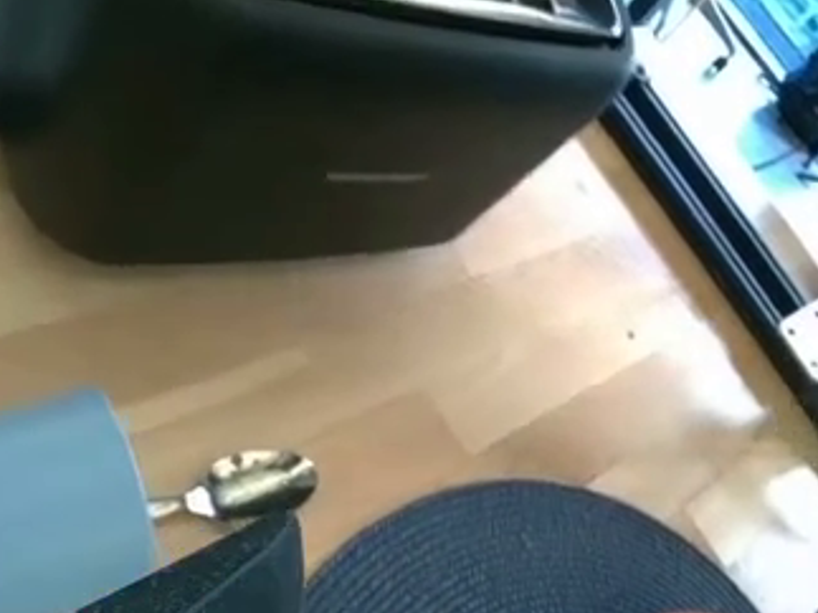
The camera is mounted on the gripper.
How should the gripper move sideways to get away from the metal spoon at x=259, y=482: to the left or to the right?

right

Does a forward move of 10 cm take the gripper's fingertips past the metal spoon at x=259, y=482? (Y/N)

N

